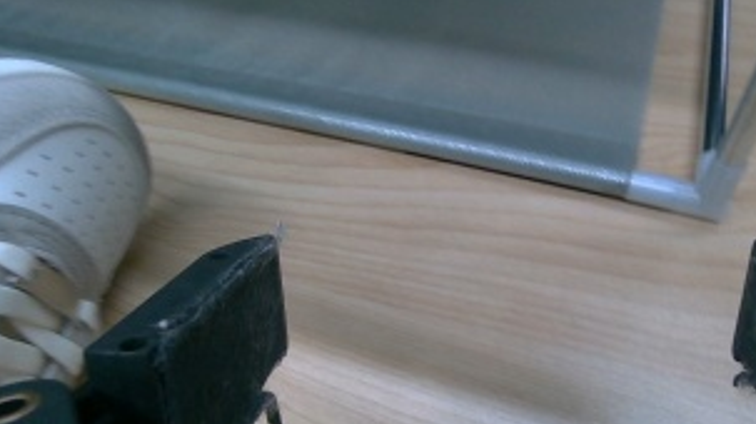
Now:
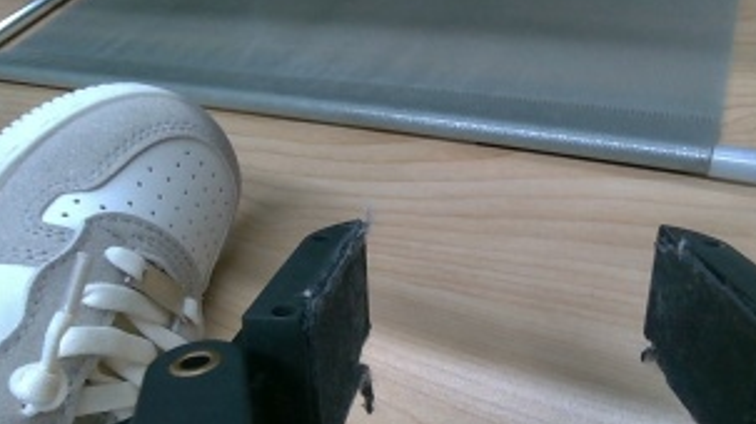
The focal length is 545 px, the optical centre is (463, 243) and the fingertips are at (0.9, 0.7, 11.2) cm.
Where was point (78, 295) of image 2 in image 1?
out of view
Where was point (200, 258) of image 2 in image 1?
[101, 256]
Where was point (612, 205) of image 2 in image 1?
[535, 222]
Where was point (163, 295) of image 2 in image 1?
[54, 297]
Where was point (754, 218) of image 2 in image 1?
[664, 241]
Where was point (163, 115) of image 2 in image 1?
[64, 99]
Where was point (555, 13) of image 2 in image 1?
[487, 29]
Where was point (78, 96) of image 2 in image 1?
out of view
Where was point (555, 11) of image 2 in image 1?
[487, 27]
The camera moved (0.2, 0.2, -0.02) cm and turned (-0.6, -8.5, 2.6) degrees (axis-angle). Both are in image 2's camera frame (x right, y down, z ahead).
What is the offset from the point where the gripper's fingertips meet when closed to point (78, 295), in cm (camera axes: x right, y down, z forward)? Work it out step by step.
Same point in image 1: out of view, so can't triangulate
Depth ~ 12.7 cm
Right of the camera = (x - centre x) * depth / focal length = (78 - 463) * 12.7 / 545 = -9.0 cm
Down from the camera = (y - centre y) * depth / focal length = (295 - 243) * 12.7 / 545 = 1.2 cm
From the fingertips = (right, down, depth) - fingertips = (-9.0, 1.2, 12.7) - (0.9, 0.7, 11.2) = (-9.9, 0.5, 1.5) cm
Between the fingers? no
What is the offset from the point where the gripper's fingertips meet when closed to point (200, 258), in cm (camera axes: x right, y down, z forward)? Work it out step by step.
Same point in image 1: (101, 256)
Lens distortion: small
With the camera's turn undone = (101, 256) rotated by (0.6, 8.5, -2.6) degrees = (209, 263)
Shift in x = 209 - 200 = 9 px, too small to triangulate
Depth ~ 16.8 cm
Right of the camera = (x - centre x) * depth / focal length = (200 - 463) * 16.8 / 545 = -8.1 cm
Down from the camera = (y - centre y) * depth / focal length = (258 - 243) * 16.8 / 545 = 0.5 cm
From the fingertips = (right, down, depth) - fingertips = (-8.1, 0.5, 16.8) - (0.9, 0.7, 11.2) = (-9.0, -0.2, 5.6) cm
Between the fingers? no
